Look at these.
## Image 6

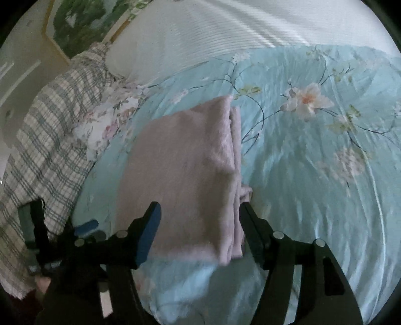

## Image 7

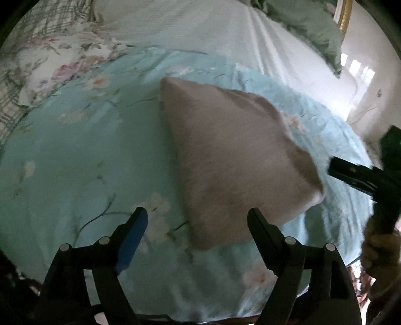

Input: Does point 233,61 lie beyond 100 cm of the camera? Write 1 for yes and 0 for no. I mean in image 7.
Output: 0
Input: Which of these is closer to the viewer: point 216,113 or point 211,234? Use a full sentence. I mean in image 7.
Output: The nearer to the camera, of point 216,113 and point 211,234, is point 211,234.
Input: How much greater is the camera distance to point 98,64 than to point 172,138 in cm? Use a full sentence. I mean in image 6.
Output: The difference in camera distance, point 98,64 minus point 172,138, is 30.8 cm.
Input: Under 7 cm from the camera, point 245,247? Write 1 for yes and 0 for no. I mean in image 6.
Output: 0
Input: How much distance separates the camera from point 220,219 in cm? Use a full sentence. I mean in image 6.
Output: Point 220,219 has a depth from the camera of 14.2 cm.
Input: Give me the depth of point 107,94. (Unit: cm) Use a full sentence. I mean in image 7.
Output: Along the camera's viewing axis, point 107,94 is 28.1 cm out.
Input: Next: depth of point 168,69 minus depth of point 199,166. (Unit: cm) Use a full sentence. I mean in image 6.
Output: Along the optical axis, point 168,69 is offset behind point 199,166 by 34.9 cm.
